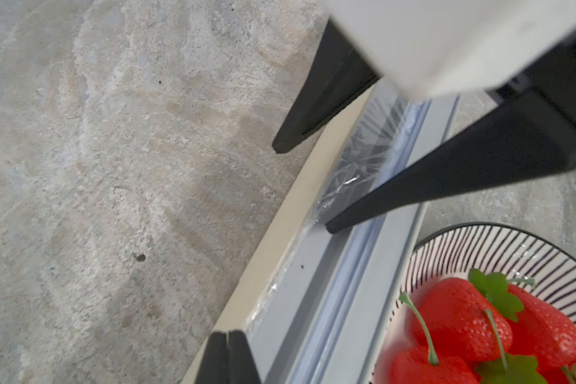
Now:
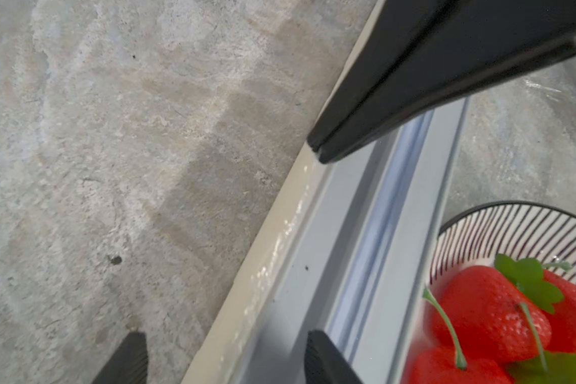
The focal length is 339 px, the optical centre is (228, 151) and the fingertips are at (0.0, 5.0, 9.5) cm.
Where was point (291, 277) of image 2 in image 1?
[289, 273]
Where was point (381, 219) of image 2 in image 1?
[364, 232]
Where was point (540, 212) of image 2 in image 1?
[510, 233]
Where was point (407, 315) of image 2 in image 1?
[383, 315]
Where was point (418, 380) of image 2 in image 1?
[396, 373]
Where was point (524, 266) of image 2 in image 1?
[493, 279]
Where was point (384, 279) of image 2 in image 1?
[364, 283]
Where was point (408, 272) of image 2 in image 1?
[386, 278]
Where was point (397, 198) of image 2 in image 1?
[380, 214]
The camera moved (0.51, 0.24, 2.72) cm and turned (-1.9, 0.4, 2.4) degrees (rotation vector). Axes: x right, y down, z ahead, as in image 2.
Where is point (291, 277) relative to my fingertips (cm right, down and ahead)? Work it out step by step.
In image 1: (289, 273)
Lens distortion: small, but non-square pixels can throw off triangulation
Depth by eye ≈ 11.1 cm
Right of the camera ≈ 2.1 cm
Down from the camera ≈ 3.9 cm
From the fingertips = (right, down, depth) - fingertips = (2.1, 3.9, 11.1) - (0.0, 5.0, 9.5) = (2.1, -1.1, 1.6) cm
Would the fingertips close on that exact spot? no
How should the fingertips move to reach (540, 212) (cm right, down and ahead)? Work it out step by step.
In image 1: (510, 233)
Lens distortion: small
With the camera's turn undone = (510, 233) rotated by (1.9, -0.4, -2.4) degrees = (507, 209)
Shift in x = 507 - 540 = -33 px
Pixels from centre = 507 - 228 = 279 px
Depth = (focal length * move right - pixels from centre * move ahead) / shift = (339 * 0.51 - 279 * 2.72) / (-33) = (172.89 - 758.88) / (-33) = -585.99 / (-33) = 17.8 cm
Right of the camera ≈ 16.5 cm
Down from the camera ≈ 3.0 cm
From the fingertips = (right, down, depth) - fingertips = (16.5, 3.0, 17.8) - (0.0, 5.0, 9.5) = (16.5, -2.0, 8.3) cm
Would the fingertips close on that exact spot? no
